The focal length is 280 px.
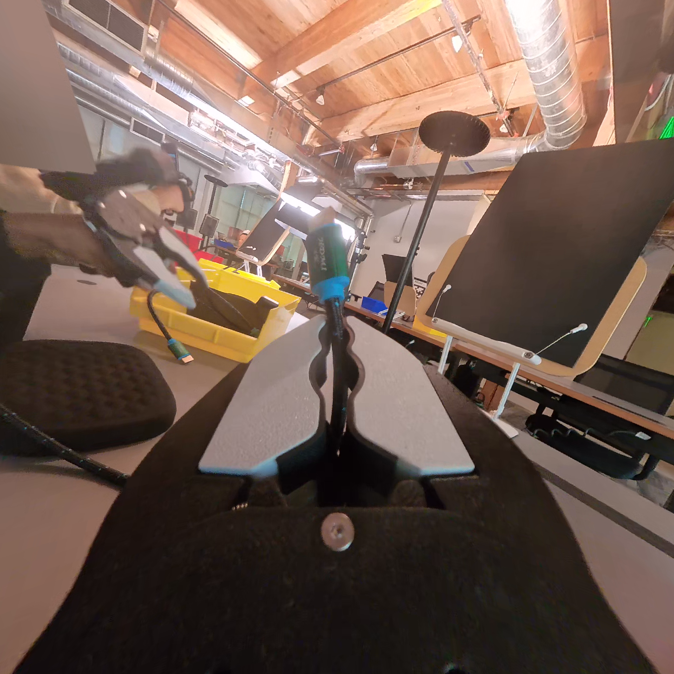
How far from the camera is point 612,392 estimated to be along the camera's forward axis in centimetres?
188.1

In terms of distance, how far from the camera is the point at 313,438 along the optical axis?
7.1 cm

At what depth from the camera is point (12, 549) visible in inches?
5.60

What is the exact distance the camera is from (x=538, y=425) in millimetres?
1577

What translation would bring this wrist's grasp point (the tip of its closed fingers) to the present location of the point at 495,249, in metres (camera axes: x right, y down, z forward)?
(0.337, -0.177, 0.456)

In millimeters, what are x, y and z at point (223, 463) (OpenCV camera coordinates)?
(-26, 29, 65)

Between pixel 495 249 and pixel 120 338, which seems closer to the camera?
pixel 120 338

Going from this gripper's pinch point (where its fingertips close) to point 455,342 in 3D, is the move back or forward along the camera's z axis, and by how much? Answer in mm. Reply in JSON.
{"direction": "forward", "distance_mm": 1724}

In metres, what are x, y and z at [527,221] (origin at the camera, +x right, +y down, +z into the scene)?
(0.391, -0.237, 0.580)

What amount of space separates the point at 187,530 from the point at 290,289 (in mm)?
3426

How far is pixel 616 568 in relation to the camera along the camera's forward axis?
0.279 meters

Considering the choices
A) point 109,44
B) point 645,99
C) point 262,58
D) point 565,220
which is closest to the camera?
point 565,220

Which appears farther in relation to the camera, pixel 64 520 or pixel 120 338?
pixel 120 338

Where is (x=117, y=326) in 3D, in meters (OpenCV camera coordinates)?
(-0.343, -0.017, 0.443)

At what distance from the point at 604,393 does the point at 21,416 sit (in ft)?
8.750

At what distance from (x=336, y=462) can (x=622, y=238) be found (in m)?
0.612

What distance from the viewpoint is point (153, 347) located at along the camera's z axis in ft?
1.358

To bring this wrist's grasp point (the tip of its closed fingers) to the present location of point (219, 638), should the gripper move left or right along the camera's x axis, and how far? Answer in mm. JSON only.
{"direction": "left", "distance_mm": 16}

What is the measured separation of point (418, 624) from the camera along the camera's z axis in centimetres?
4.0

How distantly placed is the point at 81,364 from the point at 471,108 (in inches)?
161.29

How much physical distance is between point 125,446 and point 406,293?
2.153 metres

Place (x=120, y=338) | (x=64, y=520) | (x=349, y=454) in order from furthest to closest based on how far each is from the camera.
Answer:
(x=120, y=338)
(x=64, y=520)
(x=349, y=454)

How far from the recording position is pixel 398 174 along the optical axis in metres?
4.223

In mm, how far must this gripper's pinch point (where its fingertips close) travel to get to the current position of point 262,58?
5511

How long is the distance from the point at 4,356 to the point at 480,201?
5.786 metres

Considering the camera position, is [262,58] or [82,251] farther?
[262,58]

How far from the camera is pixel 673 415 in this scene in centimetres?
432.8
